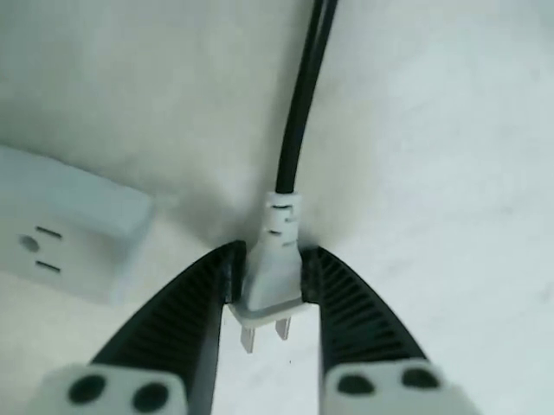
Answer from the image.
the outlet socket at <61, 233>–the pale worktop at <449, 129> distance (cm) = 9.7
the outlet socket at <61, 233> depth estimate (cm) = 9.2
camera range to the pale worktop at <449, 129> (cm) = 9.7
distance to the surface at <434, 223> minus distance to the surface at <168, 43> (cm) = 2.1
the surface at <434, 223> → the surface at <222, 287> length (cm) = 6.2
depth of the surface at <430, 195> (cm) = 10.6
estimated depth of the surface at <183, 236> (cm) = 11.7
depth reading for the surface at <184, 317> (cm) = 9.3
